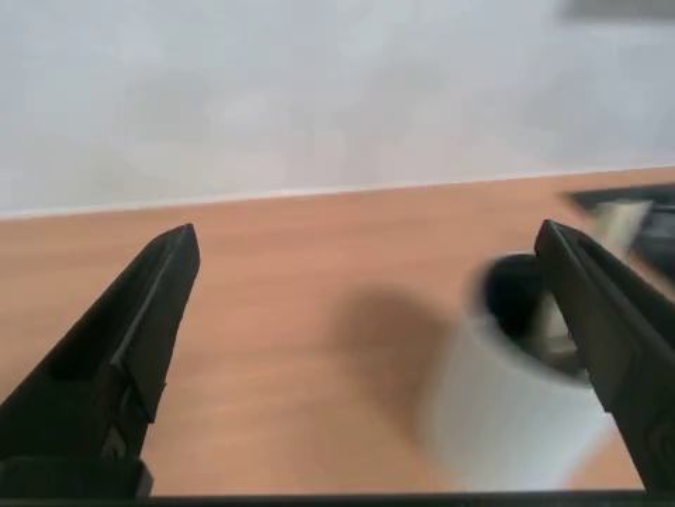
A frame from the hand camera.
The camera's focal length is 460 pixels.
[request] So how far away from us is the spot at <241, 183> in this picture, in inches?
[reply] 32.6 inches
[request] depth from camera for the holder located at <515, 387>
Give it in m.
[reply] 0.368 metres
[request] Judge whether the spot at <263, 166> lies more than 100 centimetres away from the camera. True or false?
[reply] false
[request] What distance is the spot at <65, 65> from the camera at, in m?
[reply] 0.631 metres
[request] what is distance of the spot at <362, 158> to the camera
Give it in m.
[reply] 0.859 metres
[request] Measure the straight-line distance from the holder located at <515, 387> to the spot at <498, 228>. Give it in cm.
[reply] 53.1 centimetres
